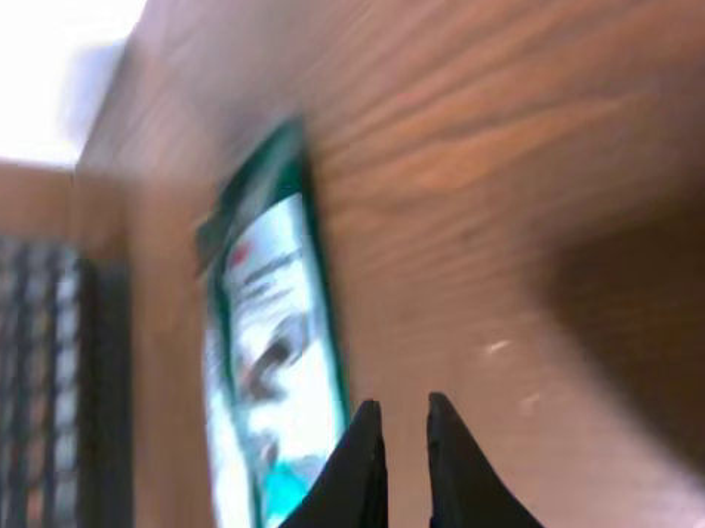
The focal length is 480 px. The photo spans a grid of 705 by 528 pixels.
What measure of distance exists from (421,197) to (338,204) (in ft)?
0.180

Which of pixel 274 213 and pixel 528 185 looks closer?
pixel 528 185

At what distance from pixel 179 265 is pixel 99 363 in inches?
5.93

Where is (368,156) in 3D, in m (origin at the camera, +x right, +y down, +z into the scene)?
(0.007, -0.047, 0.207)

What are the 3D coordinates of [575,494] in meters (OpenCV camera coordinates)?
(0.059, 0.061, 0.122)

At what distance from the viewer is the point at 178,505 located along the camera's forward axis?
36.9cm

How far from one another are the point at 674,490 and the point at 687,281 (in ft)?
0.157

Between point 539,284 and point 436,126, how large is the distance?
0.238ft

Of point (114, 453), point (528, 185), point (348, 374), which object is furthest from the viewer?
point (114, 453)

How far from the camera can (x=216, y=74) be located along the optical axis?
0.368 meters

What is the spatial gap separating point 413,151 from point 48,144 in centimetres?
77.8

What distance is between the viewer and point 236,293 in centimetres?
26.1

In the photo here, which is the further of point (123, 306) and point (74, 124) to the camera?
point (74, 124)

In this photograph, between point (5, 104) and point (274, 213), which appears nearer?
point (274, 213)

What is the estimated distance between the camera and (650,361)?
0.109 meters

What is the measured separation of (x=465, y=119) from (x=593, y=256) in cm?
6.7

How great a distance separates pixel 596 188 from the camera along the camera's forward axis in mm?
123

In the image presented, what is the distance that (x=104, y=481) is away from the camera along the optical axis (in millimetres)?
448

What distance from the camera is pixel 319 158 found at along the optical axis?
0.239 metres

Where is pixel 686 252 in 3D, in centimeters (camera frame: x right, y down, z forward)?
(7.7, -0.3, 10.4)

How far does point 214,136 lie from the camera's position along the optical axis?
36.4cm

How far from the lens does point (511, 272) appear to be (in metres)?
0.143

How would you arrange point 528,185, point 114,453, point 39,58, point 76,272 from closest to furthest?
point 528,185 < point 114,453 < point 76,272 < point 39,58
